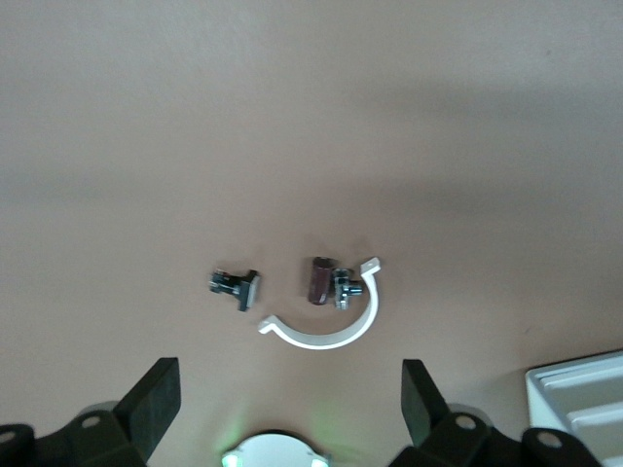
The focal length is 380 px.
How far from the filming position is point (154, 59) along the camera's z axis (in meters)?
0.413

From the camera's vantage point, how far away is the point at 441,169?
0.463 metres

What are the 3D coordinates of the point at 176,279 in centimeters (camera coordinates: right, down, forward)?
(-19.6, 6.0, 53.5)

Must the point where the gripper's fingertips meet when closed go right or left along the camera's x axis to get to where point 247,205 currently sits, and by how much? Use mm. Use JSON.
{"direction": "left", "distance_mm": 76}

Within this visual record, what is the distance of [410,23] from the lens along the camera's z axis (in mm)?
396

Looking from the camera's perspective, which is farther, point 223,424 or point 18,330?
point 223,424

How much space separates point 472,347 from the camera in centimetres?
58.2

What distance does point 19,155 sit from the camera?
18.12 inches

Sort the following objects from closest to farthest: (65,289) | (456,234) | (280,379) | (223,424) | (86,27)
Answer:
1. (86,27)
2. (456,234)
3. (65,289)
4. (280,379)
5. (223,424)

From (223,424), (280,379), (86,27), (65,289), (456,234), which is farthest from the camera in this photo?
(223,424)

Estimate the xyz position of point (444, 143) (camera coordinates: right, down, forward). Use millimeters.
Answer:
(155, -113, 449)

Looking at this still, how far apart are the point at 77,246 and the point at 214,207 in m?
0.204

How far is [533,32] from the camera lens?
39.8 centimetres

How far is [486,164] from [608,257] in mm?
232

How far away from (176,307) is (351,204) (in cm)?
30.0

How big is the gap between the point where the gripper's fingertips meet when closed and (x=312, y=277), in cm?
34.3

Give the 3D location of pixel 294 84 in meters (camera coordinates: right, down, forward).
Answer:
(-0.023, -0.173, 0.423)

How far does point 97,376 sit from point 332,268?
439 mm

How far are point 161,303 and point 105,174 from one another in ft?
0.647

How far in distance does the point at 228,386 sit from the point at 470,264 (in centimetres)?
42.8

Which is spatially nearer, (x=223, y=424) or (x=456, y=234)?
(x=456, y=234)

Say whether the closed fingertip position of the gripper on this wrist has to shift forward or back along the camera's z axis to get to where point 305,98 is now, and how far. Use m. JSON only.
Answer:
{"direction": "forward", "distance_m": 0.265}

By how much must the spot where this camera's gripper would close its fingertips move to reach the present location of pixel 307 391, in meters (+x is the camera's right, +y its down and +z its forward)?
(-0.002, 0.194, 0.461)

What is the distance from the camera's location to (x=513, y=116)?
43.4cm

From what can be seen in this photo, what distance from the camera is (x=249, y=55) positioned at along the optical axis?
411 mm

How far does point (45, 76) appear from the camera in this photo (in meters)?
0.422
